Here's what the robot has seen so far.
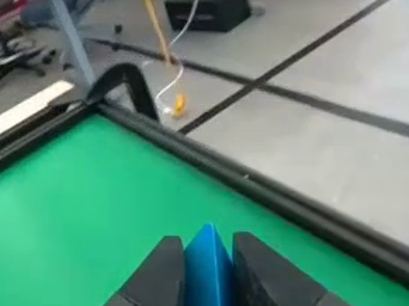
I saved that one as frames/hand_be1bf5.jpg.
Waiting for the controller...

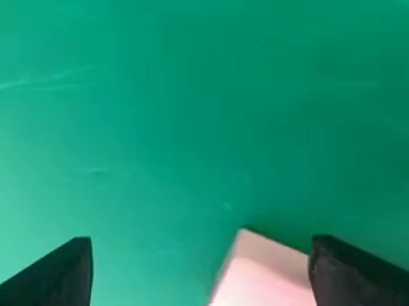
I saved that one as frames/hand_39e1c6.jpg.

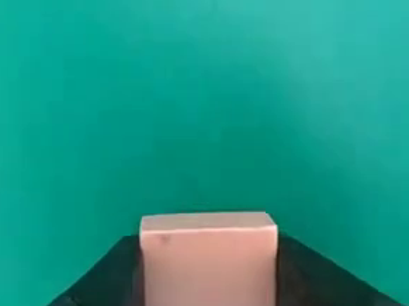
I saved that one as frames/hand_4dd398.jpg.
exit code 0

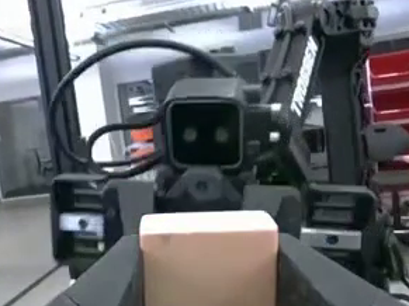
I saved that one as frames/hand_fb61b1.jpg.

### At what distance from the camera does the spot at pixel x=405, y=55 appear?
3.79 m

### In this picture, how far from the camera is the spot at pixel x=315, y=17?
0.49 m

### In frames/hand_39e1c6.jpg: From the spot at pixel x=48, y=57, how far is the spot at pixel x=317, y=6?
0.07 m

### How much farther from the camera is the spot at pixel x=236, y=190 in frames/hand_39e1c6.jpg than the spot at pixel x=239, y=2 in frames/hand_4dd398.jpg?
0.02 m

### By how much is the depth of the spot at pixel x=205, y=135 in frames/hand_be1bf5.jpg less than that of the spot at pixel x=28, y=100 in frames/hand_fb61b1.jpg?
2.65 m

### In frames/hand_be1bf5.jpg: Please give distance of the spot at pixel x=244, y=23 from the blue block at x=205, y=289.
3.01 m

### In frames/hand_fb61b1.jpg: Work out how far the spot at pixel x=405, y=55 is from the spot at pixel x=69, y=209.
3.96 m

